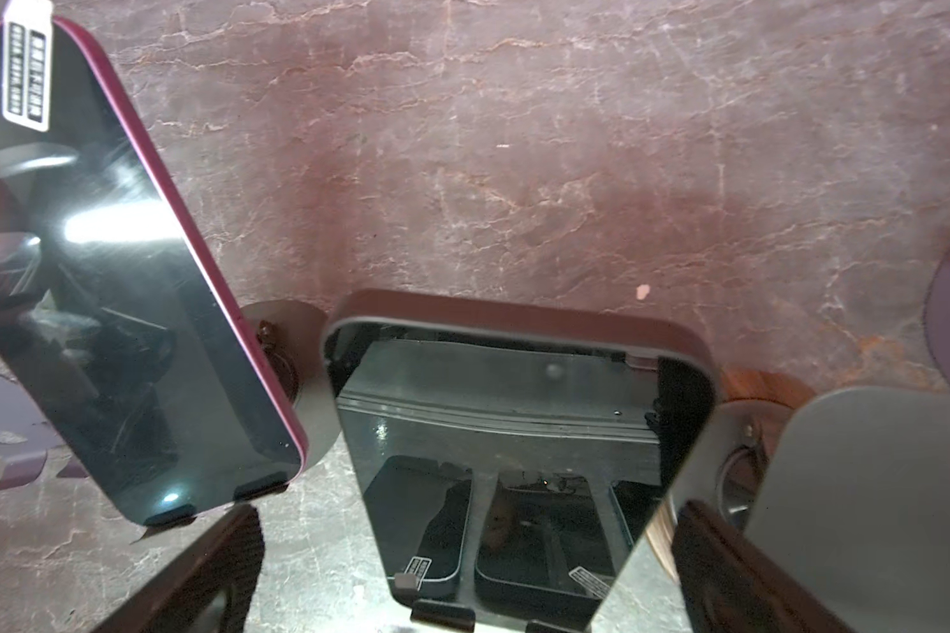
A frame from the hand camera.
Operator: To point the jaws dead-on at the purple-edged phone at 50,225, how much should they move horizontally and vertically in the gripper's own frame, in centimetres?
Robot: Move the gripper 11.4 cm to the left and 4.7 cm up.
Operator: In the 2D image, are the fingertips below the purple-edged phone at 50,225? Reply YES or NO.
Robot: YES.
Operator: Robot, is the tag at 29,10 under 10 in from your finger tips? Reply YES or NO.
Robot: YES
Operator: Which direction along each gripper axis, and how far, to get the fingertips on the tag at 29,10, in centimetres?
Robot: In the end effector's own frame, reaching the tag at 29,10 takes a move of 10.4 cm to the left, 9.6 cm up and 6.1 cm forward.
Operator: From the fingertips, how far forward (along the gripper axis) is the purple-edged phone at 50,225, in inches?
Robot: I'd say 2.1 in.
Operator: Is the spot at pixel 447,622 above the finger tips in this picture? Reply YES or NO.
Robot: NO.
